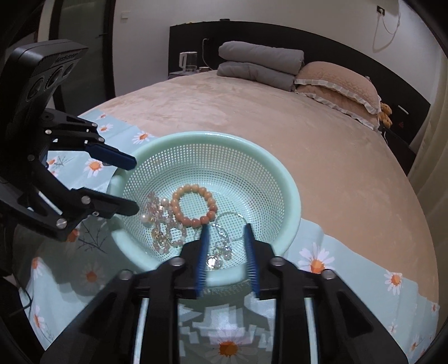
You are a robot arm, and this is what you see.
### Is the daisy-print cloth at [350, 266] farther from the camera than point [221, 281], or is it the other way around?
The daisy-print cloth at [350, 266].

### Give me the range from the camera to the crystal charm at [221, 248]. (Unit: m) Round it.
0.20 m.

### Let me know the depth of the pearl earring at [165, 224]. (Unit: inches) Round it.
8 in.

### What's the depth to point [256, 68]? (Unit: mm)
1009 mm.

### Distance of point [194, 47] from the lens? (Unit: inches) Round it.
58 in.

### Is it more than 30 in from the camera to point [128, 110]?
Nope.

